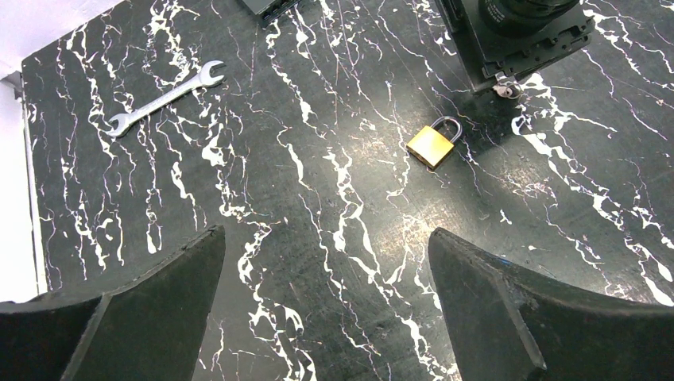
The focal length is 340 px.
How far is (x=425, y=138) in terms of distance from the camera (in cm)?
34.9

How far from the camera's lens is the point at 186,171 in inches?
16.54

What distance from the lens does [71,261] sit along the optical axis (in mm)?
420

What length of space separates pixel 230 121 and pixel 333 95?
0.132 m

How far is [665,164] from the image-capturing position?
30.4 centimetres

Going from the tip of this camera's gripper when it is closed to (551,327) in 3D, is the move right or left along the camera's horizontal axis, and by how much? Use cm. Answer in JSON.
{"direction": "right", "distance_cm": 4.6}

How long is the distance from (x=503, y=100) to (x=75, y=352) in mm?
392

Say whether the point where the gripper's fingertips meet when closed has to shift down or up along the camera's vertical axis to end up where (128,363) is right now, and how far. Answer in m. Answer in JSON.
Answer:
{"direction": "down", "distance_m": 0.022}

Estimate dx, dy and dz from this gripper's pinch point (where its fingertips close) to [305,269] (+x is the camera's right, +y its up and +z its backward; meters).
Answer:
(-0.023, -0.060, -0.202)

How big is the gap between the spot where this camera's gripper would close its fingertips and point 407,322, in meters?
0.207

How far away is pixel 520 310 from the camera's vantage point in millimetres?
78

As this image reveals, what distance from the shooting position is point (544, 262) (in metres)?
0.304

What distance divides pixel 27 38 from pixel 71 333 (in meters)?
0.709

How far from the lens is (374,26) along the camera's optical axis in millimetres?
421

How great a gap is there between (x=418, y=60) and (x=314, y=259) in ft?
0.830

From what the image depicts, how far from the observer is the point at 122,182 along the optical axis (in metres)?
0.439

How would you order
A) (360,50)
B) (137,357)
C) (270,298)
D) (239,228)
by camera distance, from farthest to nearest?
(360,50) → (239,228) → (270,298) → (137,357)

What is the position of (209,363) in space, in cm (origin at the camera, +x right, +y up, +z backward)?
(-12.3, -17.2, -34.5)

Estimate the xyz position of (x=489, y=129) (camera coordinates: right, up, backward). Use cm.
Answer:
(16.2, 6.6, -35.0)

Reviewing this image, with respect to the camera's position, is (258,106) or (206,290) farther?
(258,106)

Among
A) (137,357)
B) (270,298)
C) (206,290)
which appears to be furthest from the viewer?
(270,298)

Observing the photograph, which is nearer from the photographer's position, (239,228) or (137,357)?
(137,357)

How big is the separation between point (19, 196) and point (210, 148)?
293 mm

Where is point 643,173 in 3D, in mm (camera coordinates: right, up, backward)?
(282, 18, -306)

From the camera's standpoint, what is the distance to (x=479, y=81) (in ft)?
0.925

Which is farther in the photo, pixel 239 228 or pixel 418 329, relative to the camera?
pixel 239 228
